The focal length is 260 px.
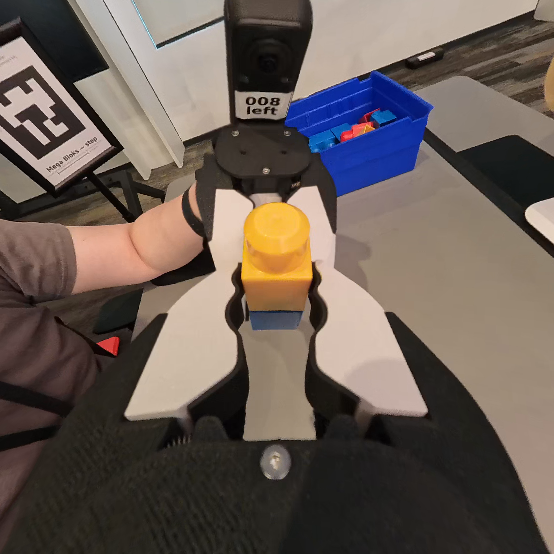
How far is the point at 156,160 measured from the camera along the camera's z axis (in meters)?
2.545

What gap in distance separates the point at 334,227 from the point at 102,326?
2.082ft

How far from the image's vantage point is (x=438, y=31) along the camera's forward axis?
229.7 cm

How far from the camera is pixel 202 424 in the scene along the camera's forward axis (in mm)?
59

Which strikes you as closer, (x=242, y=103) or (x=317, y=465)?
(x=317, y=465)

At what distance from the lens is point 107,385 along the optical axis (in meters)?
0.069

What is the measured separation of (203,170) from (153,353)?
0.152 meters

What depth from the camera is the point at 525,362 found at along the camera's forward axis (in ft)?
0.833

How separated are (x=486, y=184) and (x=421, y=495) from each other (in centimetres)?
49.0

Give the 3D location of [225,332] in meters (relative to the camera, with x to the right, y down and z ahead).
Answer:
(-0.017, 0.018, 0.085)

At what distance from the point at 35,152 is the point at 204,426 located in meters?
0.952

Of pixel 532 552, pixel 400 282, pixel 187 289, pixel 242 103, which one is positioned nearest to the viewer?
pixel 532 552

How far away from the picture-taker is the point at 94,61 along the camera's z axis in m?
1.036

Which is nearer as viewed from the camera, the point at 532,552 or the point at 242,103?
the point at 532,552

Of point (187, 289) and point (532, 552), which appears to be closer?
point (532, 552)

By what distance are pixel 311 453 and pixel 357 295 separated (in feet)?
0.208

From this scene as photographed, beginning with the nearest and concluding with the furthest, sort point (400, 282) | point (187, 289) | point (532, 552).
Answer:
point (532, 552) → point (400, 282) → point (187, 289)

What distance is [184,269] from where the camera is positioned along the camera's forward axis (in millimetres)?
451

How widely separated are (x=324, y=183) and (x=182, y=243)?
254 millimetres

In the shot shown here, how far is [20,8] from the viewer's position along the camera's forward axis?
90.8 centimetres

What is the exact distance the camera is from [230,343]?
0.081m

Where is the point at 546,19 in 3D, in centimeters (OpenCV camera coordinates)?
(227.1, -217.7, 221.1)

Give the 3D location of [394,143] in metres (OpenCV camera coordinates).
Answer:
(0.183, -0.208, 0.409)
